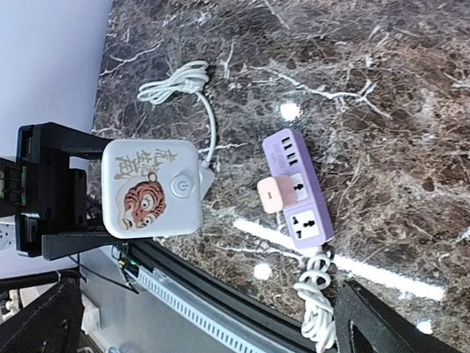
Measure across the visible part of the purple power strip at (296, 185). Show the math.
Actual size ≈ 15.7 cm
Edge pixels: (280, 131), (316, 246)
Apparent size = sqrt((316 - 280)^2 + (246 - 131)^2) = 121 px
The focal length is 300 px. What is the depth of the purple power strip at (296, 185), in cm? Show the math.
Distance = focal length * actual size / apparent size = 300 * 15.7 / 121 = 38.9 cm
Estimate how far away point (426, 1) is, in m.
0.280
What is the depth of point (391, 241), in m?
0.313
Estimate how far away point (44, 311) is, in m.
0.069
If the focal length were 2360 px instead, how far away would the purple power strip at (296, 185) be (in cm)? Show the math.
Distance = focal length * actual size / apparent size = 2360 * 15.7 / 121 = 306.2 cm
